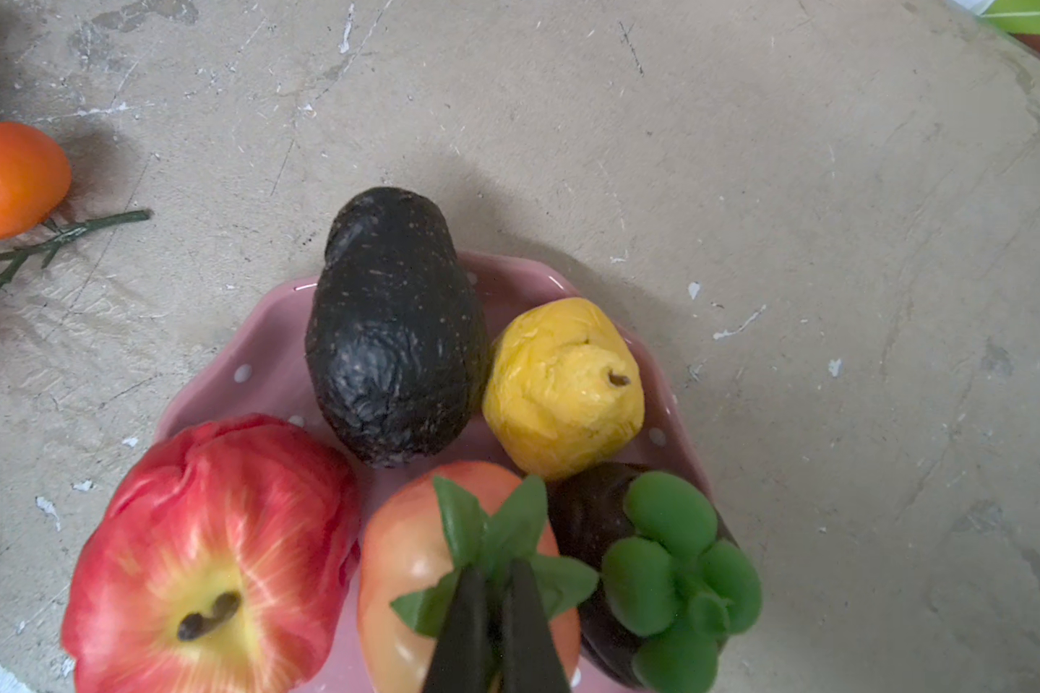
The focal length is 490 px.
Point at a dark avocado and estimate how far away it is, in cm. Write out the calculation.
Position in the image: (397, 344)
Endpoints: (305, 346), (481, 303)
Size in the image = √((481 − 305)² + (346 − 303)²) = 181 px
True size ≈ 5.2 cm
Depth = focal length × true size / size in the image = 490 × 5.2 / 181 = 14.1 cm
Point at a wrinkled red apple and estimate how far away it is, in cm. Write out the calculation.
Position in the image: (219, 555)
Endpoints: (90, 537), (338, 613)
Size in the image = √((338 − 90)² + (613 − 537)²) = 259 px
True size ≈ 5.7 cm
Depth = focal length × true size / size in the image = 490 × 5.7 / 259 = 10.8 cm
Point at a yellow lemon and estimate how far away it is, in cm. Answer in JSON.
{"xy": [566, 398], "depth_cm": 13.9}
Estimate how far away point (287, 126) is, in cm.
21.5
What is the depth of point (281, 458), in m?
0.124
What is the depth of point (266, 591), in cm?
10.9
